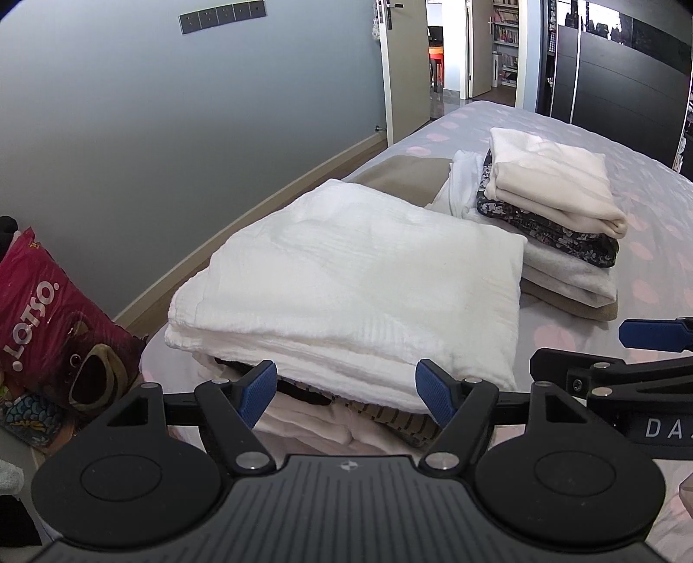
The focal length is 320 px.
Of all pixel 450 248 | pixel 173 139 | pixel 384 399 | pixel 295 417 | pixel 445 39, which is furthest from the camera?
pixel 445 39

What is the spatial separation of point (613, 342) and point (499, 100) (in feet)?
11.854

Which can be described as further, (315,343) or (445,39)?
(445,39)

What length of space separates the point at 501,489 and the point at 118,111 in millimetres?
1343

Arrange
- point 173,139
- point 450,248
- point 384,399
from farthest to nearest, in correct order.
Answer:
1. point 173,139
2. point 450,248
3. point 384,399

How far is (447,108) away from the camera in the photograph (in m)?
2.662

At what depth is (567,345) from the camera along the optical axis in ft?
1.343

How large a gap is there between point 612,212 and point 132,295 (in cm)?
159.4

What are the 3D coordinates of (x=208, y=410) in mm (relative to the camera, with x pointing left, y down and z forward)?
(39, 33, 78)

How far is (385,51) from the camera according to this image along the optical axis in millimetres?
1586

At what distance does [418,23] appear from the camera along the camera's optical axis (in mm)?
1709

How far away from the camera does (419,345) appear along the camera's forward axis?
0.704 ft

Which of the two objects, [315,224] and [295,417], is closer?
[295,417]

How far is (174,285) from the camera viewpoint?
136.7cm

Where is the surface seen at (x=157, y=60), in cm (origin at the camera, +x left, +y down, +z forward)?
(72.2, -86.1, 81.8)

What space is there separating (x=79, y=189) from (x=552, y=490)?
134.3 cm

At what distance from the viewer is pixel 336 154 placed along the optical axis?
186.9cm

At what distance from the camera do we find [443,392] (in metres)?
0.105

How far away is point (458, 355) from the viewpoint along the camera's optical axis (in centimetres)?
21.5

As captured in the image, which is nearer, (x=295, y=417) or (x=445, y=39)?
(x=295, y=417)

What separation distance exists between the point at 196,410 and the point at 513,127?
54.55 inches

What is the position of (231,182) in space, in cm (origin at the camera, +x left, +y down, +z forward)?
(55.6, -50.4, 140.0)

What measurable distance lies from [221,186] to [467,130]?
1.083 m
